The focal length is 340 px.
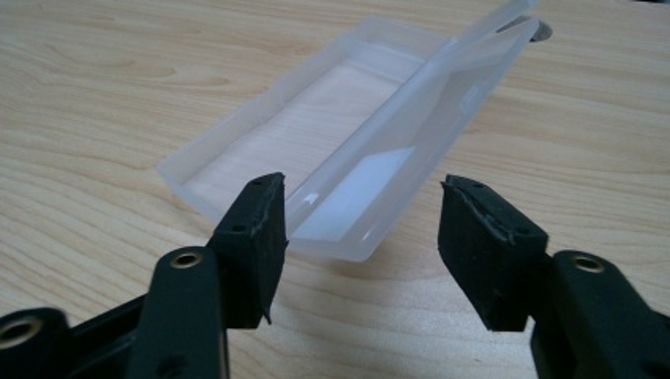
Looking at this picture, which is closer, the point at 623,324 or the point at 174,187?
the point at 623,324

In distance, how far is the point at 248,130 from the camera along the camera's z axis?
226 mm

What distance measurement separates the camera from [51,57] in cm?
29.0

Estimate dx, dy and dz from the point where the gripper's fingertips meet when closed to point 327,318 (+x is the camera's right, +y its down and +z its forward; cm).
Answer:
(-1.2, 4.9, 3.6)

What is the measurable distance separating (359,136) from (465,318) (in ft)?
0.391

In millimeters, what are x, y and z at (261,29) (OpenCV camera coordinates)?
(-66, -146, 312)

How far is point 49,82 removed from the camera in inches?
10.50

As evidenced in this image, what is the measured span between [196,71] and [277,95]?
0.269ft

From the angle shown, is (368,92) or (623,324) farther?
(368,92)

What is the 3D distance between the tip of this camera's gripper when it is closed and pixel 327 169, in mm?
87

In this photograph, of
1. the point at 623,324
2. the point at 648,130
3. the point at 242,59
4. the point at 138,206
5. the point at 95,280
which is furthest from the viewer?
the point at 242,59

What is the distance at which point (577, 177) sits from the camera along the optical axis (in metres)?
0.194

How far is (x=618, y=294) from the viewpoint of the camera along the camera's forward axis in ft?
0.199

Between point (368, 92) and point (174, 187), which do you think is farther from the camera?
point (368, 92)

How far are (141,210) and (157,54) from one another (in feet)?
0.551

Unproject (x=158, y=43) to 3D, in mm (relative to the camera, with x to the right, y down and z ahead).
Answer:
(-155, -129, 301)

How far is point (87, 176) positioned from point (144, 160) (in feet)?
0.107

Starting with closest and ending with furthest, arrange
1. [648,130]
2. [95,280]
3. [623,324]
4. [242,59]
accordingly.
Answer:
[623,324] < [95,280] < [648,130] < [242,59]

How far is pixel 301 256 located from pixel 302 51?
7.48 inches

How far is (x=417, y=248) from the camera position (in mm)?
169

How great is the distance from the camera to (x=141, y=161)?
21.1 centimetres

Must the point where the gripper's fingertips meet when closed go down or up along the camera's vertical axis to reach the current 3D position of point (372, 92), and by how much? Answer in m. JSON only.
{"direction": "up", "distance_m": 0.076}

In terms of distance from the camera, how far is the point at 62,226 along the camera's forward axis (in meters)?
0.182

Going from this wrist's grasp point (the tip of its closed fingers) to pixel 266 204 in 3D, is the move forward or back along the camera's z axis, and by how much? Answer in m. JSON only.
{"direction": "back", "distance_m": 0.027}

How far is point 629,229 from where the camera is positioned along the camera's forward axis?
17.2 cm

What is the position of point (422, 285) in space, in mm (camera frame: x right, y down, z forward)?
(40, 44, 157)

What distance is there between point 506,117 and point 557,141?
1.32 inches
